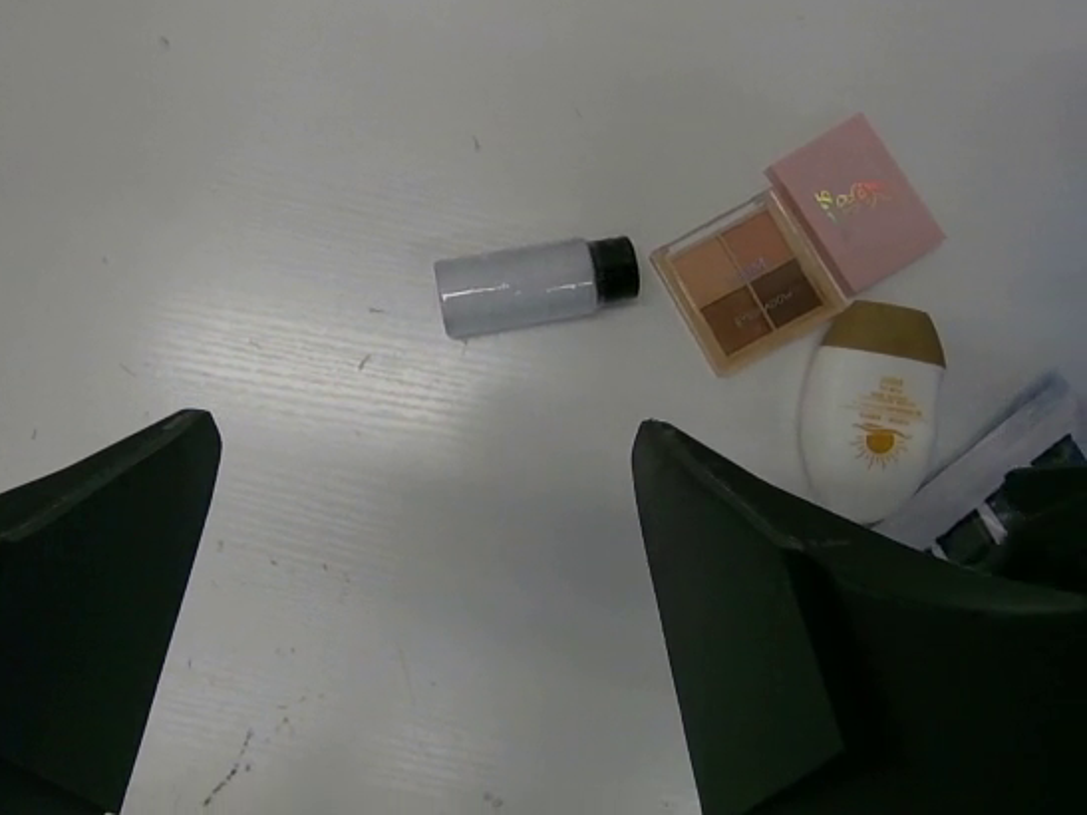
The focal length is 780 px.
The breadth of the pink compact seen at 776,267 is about 67mm.
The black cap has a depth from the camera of 349mm.
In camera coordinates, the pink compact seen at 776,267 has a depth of 370mm.
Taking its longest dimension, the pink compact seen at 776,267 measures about 126mm.
